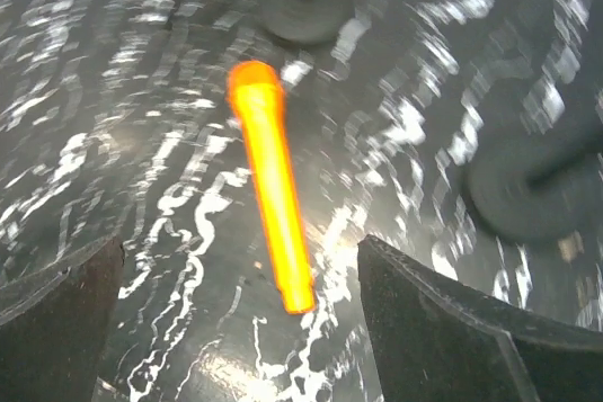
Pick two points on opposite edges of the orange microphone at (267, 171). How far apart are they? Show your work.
True size ≈ 23.3 cm
Endpoints: (251, 62), (290, 313)
Apparent size = √((290 - 251)² + (313 - 62)²) = 254 px
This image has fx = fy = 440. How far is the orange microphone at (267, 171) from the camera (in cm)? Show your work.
Distance = focal length × true size / apparent size = 440 × 23.3 / 254 = 40.4 cm
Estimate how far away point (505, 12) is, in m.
0.431
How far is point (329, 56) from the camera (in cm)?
45.3
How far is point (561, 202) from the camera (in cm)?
37.0
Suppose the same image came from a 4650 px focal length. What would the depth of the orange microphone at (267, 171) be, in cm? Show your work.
Distance = focal length × true size / apparent size = 4650 × 23.3 / 254 = 426.6 cm
